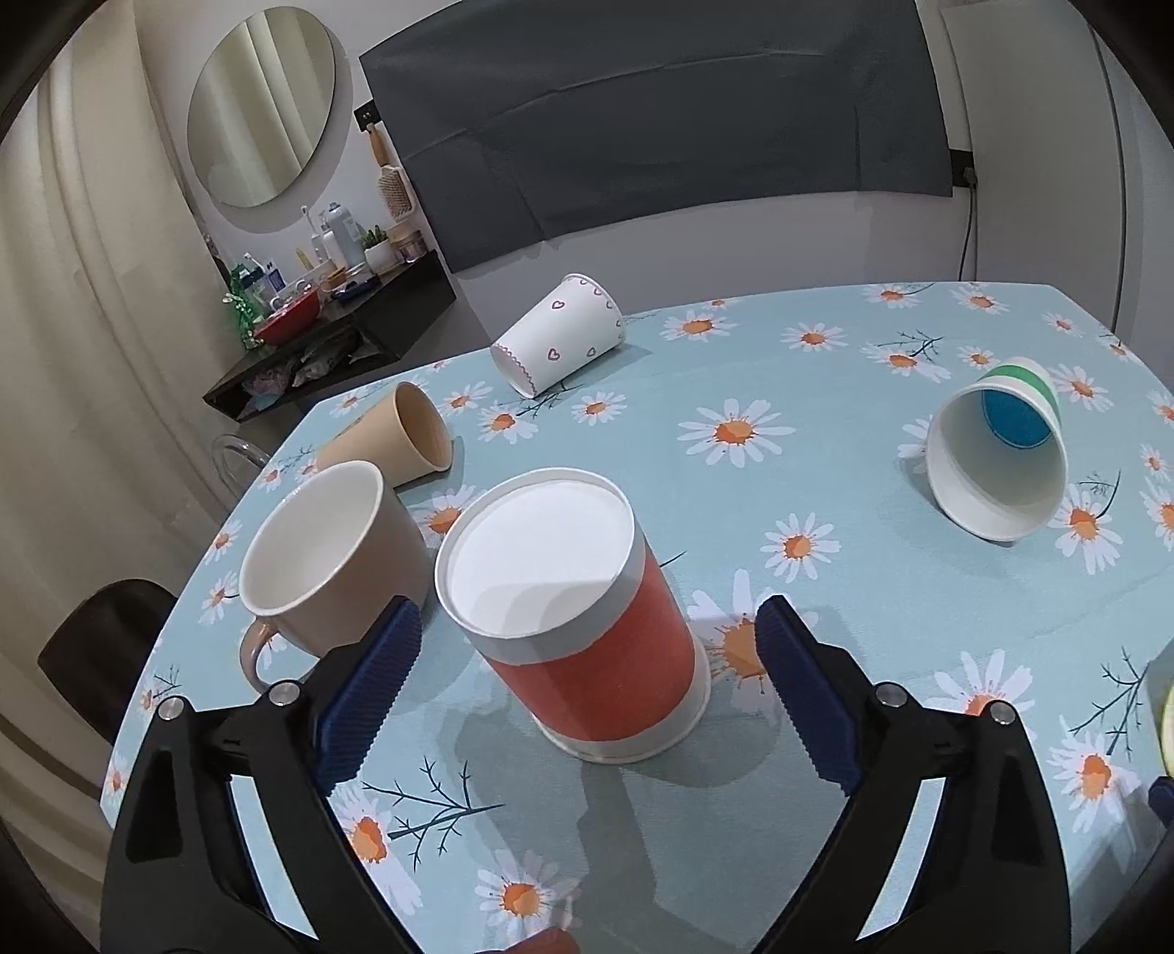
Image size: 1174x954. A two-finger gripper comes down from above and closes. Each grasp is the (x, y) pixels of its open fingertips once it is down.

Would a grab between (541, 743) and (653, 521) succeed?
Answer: Yes

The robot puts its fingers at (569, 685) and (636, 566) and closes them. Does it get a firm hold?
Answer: No

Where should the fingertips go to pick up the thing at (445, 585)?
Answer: [[466, 685], [688, 555]]

